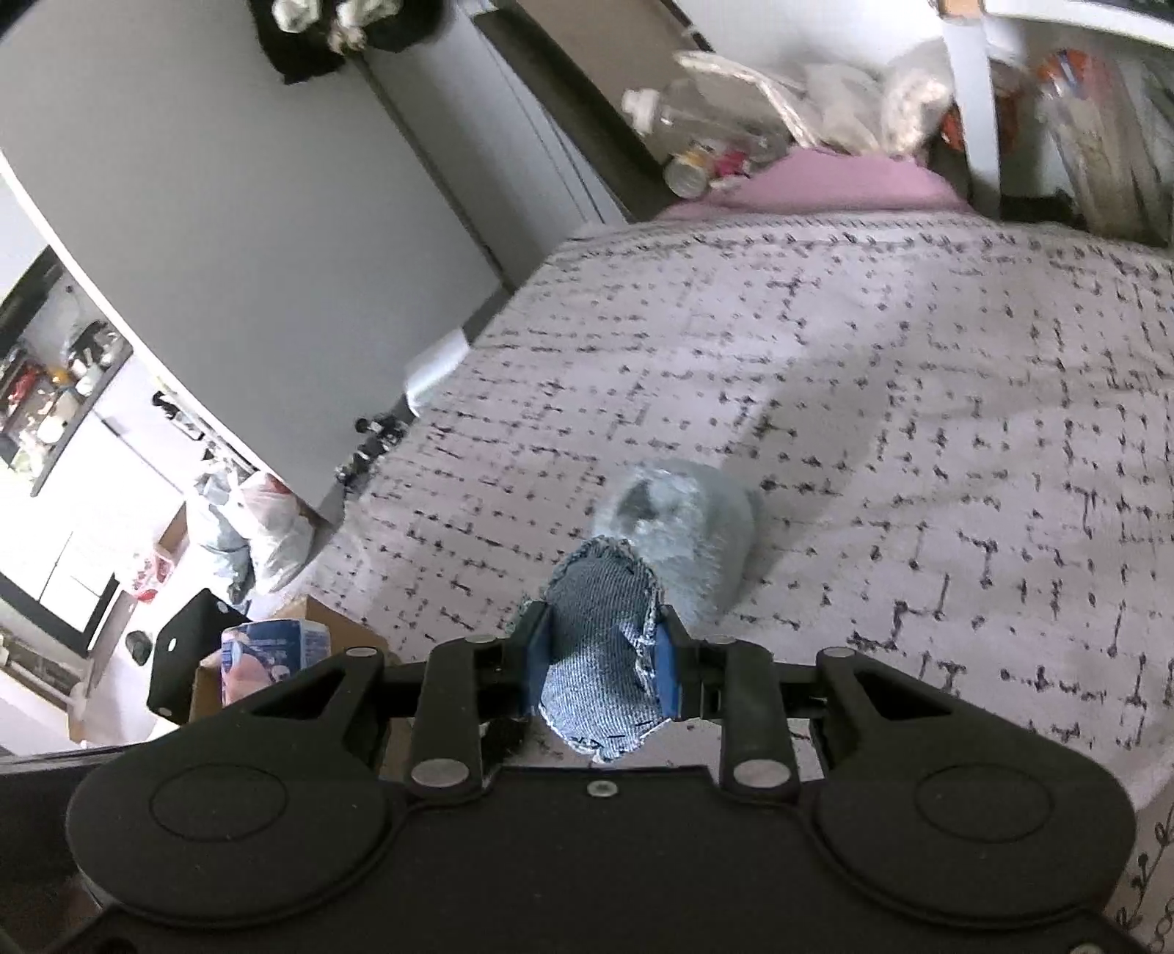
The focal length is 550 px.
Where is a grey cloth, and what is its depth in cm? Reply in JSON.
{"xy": [682, 514], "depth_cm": 25.5}
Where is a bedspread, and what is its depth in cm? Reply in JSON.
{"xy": [939, 402], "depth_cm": 29.1}
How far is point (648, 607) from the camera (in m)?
0.132
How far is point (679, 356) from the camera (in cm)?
43.1
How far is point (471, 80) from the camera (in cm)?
104.2
